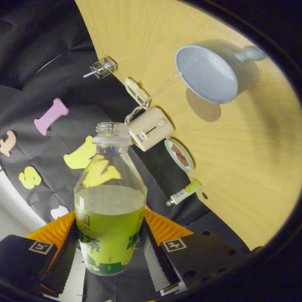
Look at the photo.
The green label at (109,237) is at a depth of 8.1 centimeters.
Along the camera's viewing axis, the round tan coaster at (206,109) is 31.1 centimeters out.
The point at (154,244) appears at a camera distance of 7.3 centimeters.
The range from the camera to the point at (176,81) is 32.4 centimeters.
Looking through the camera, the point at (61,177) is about 78.0 centimeters away.
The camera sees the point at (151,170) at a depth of 82.3 centimeters.
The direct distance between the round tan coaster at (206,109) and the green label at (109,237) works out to 35.0 centimeters.
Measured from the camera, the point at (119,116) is 74.8 centimeters away.
